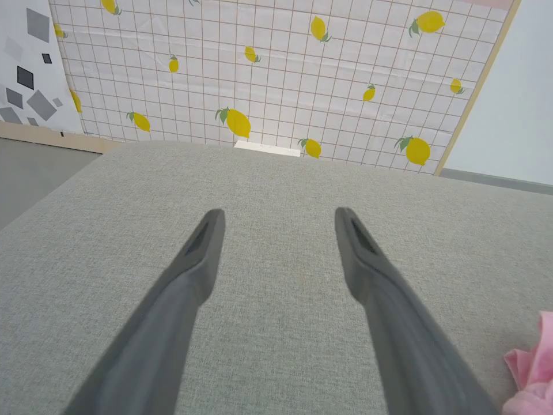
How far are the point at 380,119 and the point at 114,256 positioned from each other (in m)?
0.781

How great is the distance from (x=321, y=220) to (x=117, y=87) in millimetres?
851

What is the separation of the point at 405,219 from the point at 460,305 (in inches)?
4.07

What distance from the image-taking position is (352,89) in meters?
0.777

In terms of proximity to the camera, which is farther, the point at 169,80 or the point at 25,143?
the point at 25,143

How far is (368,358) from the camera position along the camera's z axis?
0.189 m

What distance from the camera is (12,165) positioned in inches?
34.76

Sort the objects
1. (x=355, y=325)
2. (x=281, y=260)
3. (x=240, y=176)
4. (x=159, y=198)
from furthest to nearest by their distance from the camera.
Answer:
(x=240, y=176)
(x=159, y=198)
(x=281, y=260)
(x=355, y=325)

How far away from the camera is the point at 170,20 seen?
71.7cm

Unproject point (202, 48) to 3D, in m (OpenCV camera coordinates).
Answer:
(-0.202, -0.434, 0.751)

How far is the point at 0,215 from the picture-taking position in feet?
2.370

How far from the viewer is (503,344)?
207 millimetres

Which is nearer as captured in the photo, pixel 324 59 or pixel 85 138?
pixel 324 59

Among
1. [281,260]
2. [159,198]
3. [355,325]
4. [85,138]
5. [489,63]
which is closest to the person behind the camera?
[355,325]

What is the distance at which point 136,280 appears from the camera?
21.9 centimetres

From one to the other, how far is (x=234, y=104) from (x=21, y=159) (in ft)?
2.511

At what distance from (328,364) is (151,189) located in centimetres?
24.7

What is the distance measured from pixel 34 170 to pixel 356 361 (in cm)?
111.0

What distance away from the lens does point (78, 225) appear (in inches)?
10.47

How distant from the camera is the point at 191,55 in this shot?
0.763 meters

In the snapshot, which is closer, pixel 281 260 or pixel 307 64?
pixel 281 260

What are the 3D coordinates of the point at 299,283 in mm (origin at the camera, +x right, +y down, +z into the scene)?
(18, 60, 229)

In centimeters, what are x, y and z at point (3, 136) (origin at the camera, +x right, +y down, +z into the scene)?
(-101.1, -26.3, 98.2)
